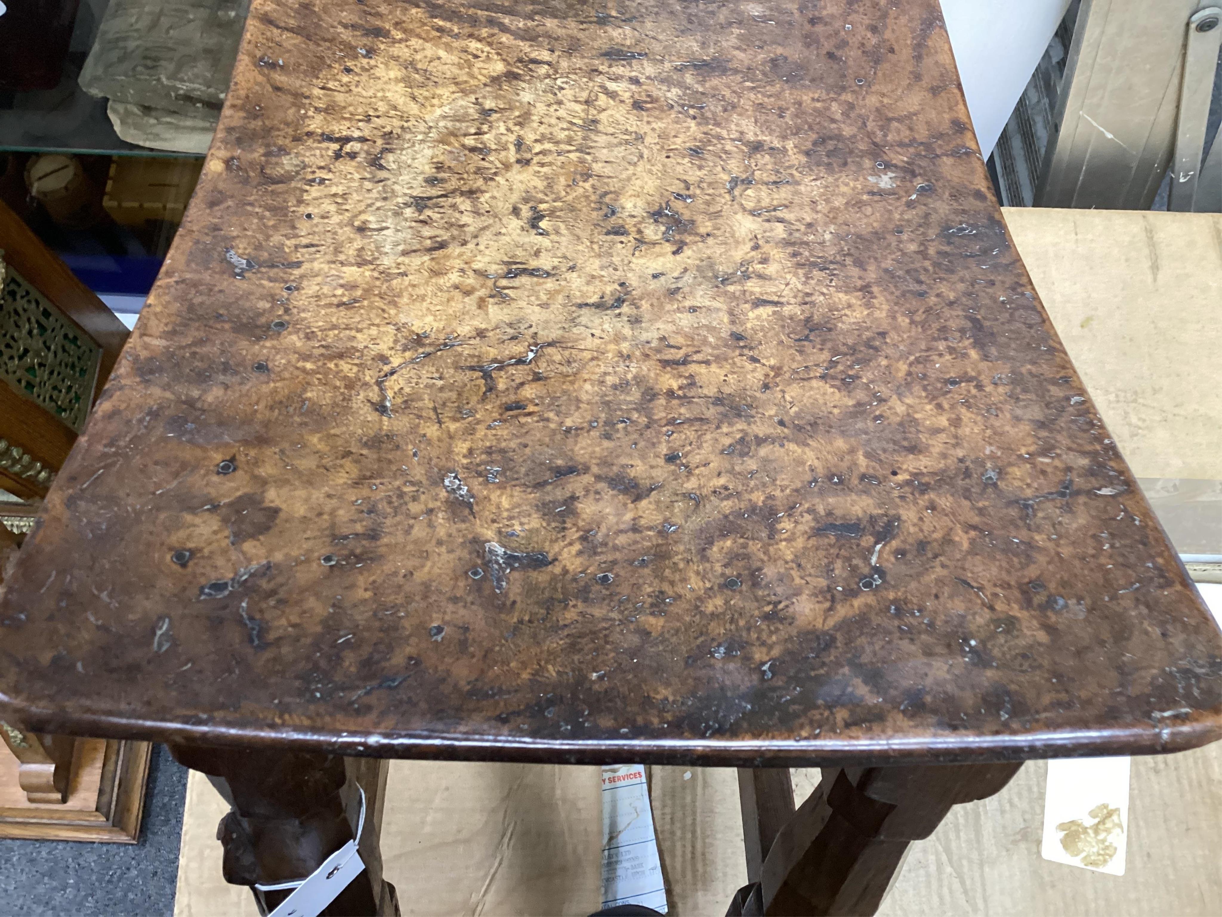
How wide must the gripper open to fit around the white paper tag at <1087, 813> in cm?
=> roughly 3.7 cm
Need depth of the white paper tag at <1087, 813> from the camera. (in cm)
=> roughly 57.7 cm
